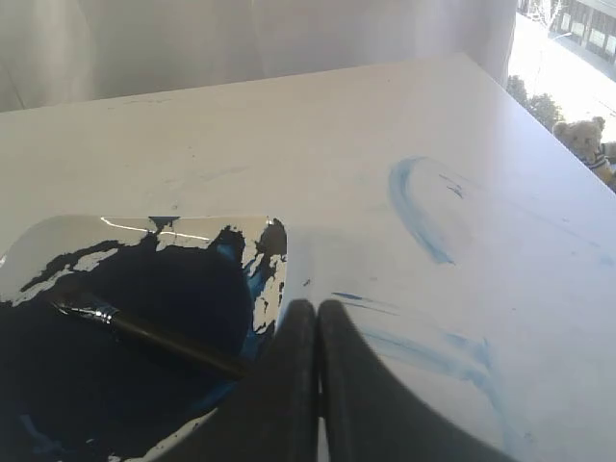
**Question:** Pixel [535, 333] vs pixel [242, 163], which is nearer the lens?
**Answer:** pixel [535, 333]

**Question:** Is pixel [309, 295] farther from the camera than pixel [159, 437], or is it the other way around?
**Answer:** pixel [309, 295]

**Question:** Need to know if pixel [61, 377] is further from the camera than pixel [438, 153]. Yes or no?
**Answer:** no

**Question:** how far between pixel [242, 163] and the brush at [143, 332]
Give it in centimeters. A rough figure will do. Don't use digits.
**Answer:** twenty-four centimetres

